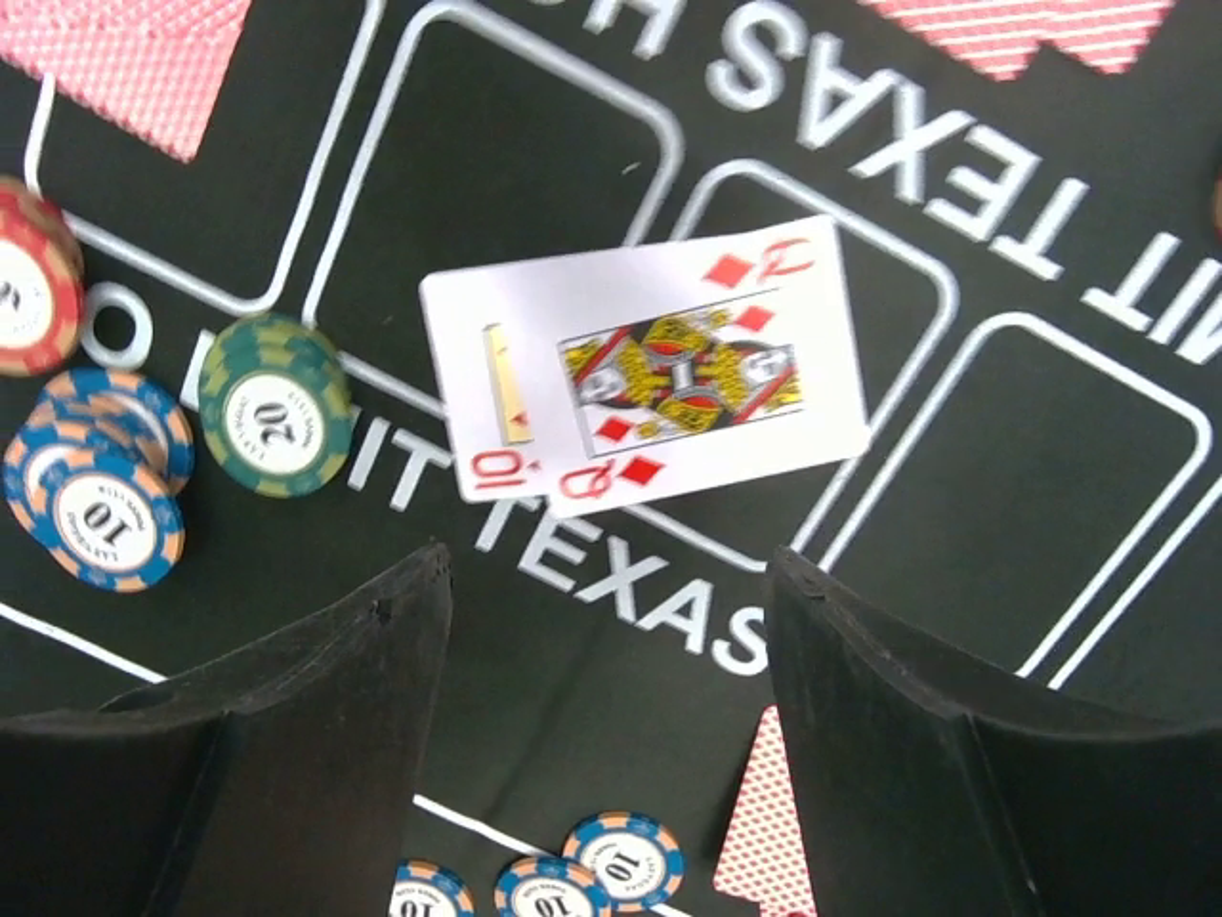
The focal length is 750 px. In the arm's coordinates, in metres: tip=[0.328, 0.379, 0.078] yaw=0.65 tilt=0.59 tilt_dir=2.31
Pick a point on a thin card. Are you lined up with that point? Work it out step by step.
Thin card: at (493, 447)
Where the gripper would land: (618, 476)
Gap right in the image ~ -0.035 m
Gap up in the image ~ 0.007 m
Image right, in the arm's axes = (cos(yaw), sin(yaw)) = (cos(0.65), sin(0.65)) = (0.796, 0.605)
Image up, in the arm's axes = (-sin(yaw), cos(yaw)) = (-0.605, 0.796)
Move = gap right * image right + gap up * image up = -0.035 * (0.796, 0.605) + 0.007 * (-0.605, 0.796) = (-0.032, -0.016) m
Target = tip + move = (0.328, 0.379) + (-0.032, -0.016) = (0.296, 0.363) m
Length of the move = sqrt((-0.032)**2 + (-0.016)**2) = 0.036 m
Lined up (within 0.02 m)? 0.036 >= 0.02, so no
